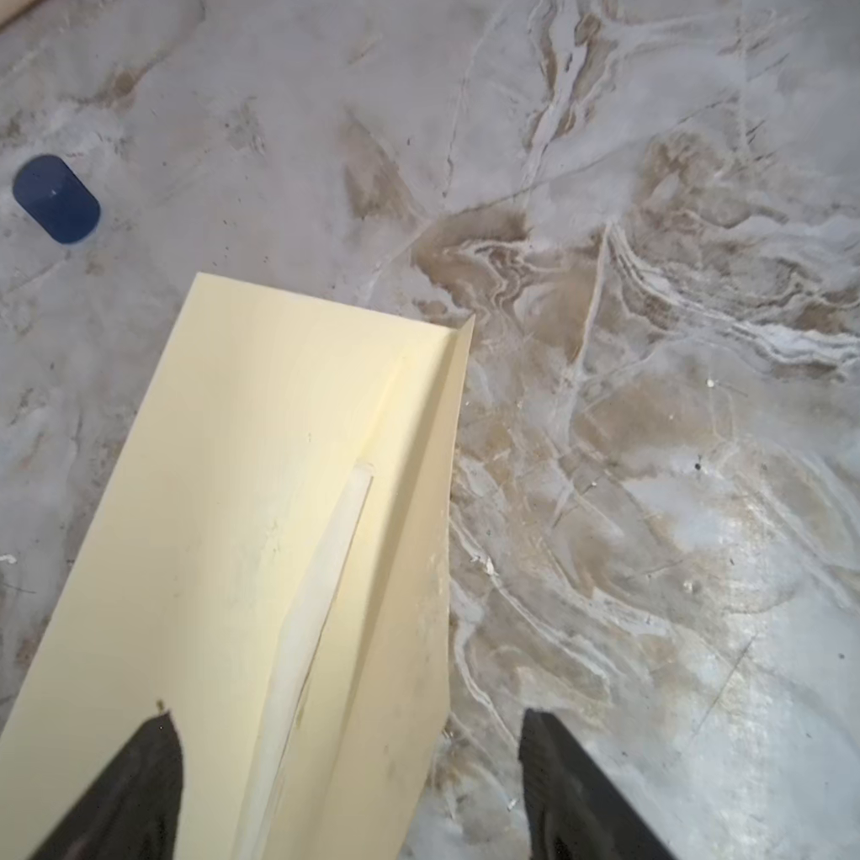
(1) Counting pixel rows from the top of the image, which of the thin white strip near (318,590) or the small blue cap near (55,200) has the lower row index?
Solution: the small blue cap
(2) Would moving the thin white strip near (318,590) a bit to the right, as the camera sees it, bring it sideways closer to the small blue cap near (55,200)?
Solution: no
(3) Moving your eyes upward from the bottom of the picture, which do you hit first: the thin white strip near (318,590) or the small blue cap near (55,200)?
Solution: the thin white strip
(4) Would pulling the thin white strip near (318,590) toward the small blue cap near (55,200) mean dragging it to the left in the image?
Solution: yes
